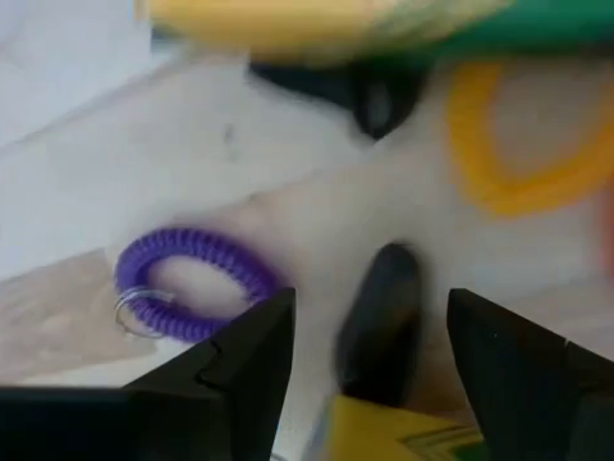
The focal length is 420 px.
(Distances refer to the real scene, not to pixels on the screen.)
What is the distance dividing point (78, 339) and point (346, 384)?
0.390ft

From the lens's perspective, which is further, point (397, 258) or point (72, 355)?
point (72, 355)

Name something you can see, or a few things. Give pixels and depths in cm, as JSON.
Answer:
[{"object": "black clip", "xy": [380, 319], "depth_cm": 12.0}]

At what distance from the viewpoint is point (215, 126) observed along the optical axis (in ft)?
0.412

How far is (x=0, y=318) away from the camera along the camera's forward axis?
7.34 inches

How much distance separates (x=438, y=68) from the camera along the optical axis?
0.101 metres

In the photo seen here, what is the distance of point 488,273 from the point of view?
0.384ft

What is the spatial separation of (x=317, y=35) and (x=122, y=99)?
0.083m

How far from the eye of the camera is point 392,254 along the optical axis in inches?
4.66

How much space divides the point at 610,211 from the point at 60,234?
178 millimetres

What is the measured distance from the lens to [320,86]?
0.343 feet

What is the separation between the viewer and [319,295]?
136 millimetres

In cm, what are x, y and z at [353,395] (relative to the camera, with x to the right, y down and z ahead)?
(1.4, 4.9, 12.4)

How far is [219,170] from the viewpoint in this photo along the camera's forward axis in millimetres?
131

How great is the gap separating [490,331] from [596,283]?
0.053 meters

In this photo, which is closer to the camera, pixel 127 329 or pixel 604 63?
pixel 604 63

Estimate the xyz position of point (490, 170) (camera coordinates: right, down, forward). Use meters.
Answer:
(0.048, -0.016, 0.106)

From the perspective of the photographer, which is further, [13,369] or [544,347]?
[13,369]
